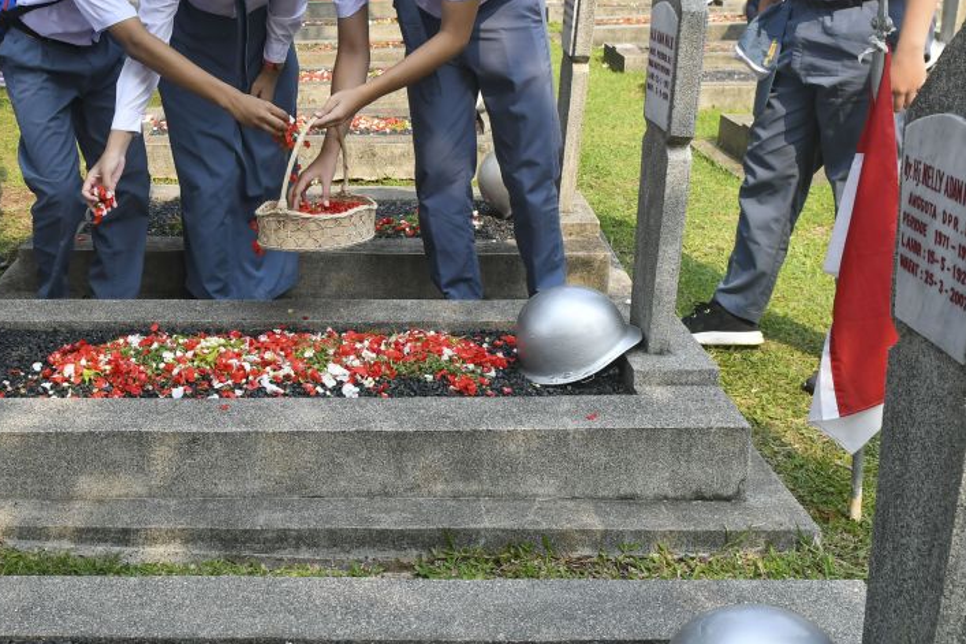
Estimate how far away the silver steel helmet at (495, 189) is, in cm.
638.7
